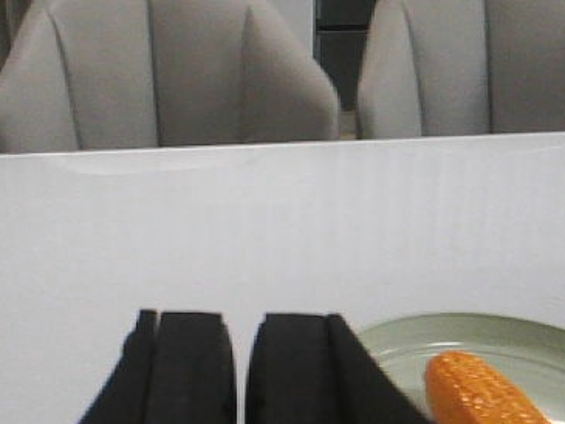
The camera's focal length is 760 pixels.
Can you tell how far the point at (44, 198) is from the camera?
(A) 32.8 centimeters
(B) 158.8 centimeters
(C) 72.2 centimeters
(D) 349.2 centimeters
C
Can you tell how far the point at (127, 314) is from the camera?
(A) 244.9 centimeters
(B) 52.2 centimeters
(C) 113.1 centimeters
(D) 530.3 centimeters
B
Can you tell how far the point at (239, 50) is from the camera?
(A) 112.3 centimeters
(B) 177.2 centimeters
A
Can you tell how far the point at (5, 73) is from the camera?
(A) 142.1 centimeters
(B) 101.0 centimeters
B
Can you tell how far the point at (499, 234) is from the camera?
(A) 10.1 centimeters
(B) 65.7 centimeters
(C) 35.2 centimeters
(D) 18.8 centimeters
B
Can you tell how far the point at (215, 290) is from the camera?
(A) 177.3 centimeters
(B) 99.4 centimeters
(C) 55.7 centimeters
C
